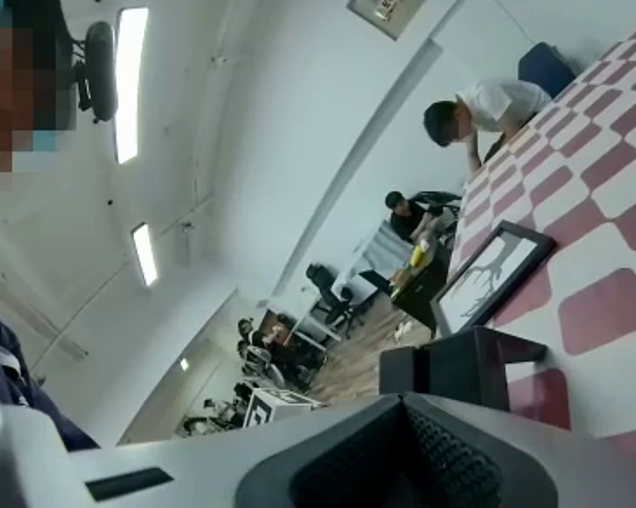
more remote of point x=223, y=223 and point x=520, y=303: point x=223, y=223
point x=365, y=73 / point x=520, y=303 distance: 2.54 m
point x=205, y=138 vs point x=209, y=263 nearer camera: point x=205, y=138
